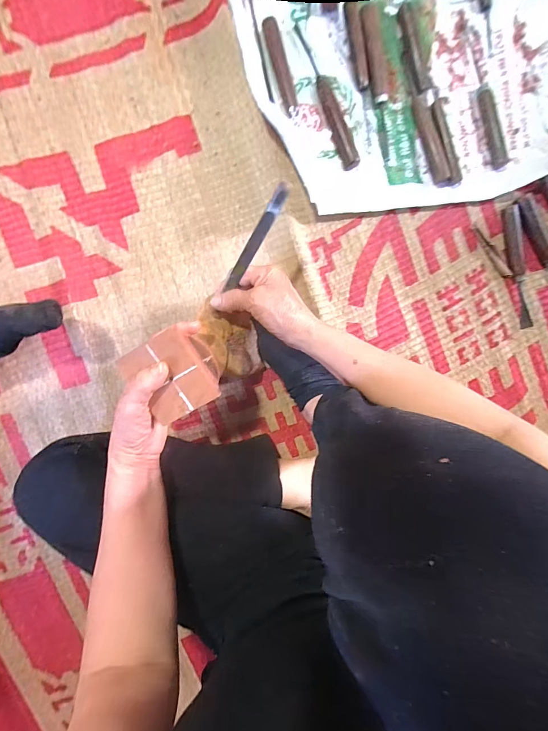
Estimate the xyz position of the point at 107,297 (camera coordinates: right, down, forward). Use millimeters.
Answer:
(-228, -93, 481)

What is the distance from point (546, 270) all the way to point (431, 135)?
25.2cm

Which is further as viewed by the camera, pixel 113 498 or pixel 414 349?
pixel 414 349

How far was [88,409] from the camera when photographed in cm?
49.0

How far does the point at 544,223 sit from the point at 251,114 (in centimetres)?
42.6

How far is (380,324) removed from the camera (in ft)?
1.679

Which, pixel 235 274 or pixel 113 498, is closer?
pixel 113 498

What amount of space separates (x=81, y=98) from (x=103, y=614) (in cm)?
59.4

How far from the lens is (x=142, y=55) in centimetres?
45.6

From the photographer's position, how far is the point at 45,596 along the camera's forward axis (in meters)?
0.494

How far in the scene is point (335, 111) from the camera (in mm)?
469

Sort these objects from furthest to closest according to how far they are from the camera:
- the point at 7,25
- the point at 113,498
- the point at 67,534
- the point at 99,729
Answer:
the point at 7,25 > the point at 67,534 > the point at 113,498 > the point at 99,729

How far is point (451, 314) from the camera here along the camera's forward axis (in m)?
0.517

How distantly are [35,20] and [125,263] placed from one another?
0.311 m

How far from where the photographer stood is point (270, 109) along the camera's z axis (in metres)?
0.454

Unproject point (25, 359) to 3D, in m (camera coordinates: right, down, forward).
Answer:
(-0.342, -0.008, 0.476)

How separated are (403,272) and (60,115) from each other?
19.73 inches

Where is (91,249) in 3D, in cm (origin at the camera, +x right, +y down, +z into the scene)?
(-24.7, -15.6, 47.3)

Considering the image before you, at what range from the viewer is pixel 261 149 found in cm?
47.0

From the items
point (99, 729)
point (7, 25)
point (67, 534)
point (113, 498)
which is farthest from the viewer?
point (7, 25)

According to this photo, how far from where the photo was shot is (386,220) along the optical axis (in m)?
0.498

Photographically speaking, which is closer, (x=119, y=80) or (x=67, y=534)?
(x=67, y=534)

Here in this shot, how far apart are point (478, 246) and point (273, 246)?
29.0 cm
